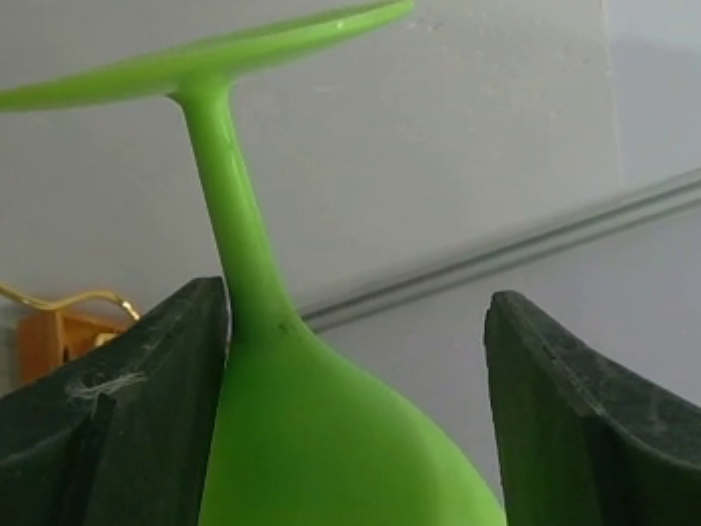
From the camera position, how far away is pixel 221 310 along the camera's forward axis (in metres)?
0.143

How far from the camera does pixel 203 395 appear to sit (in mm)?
130

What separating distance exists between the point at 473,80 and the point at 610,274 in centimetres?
38.5

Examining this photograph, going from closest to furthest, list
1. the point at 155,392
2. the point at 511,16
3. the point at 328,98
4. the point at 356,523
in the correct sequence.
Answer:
1. the point at 155,392
2. the point at 356,523
3. the point at 511,16
4. the point at 328,98

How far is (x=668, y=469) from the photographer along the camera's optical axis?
6.2 centimetres

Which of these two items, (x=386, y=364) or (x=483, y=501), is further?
(x=386, y=364)

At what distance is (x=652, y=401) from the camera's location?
9.0 cm

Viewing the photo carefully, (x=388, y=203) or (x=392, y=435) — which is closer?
(x=392, y=435)

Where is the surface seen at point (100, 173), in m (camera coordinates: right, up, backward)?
(-0.183, 0.066, -0.568)

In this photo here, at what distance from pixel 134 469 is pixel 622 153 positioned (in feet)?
2.395

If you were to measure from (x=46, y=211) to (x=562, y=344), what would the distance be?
0.557 metres

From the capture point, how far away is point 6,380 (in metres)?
0.700

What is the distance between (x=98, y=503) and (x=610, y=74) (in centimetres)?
59.8

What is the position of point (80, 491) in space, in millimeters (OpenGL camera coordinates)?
(-25, -21, -75)

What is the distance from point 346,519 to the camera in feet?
0.461

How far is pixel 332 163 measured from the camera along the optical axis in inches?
25.09

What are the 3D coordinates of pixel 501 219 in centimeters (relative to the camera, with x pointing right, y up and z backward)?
(16.3, 4.8, -83.5)

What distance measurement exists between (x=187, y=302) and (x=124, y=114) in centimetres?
41.0

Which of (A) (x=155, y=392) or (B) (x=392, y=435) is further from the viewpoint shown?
(B) (x=392, y=435)

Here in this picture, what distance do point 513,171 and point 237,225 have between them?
0.612 metres

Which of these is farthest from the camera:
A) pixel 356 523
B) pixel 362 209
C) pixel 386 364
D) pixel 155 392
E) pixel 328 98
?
pixel 386 364

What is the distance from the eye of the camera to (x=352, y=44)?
0.497 meters

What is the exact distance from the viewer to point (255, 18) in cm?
45.1
